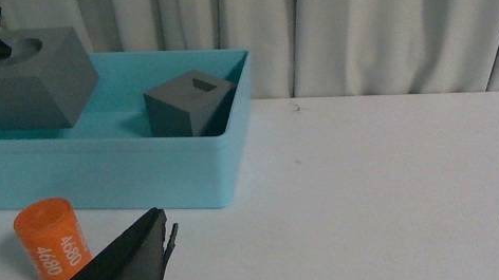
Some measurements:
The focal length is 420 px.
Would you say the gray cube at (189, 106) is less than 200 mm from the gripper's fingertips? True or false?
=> False.
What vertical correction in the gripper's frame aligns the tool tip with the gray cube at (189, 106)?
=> Down by 178 mm.
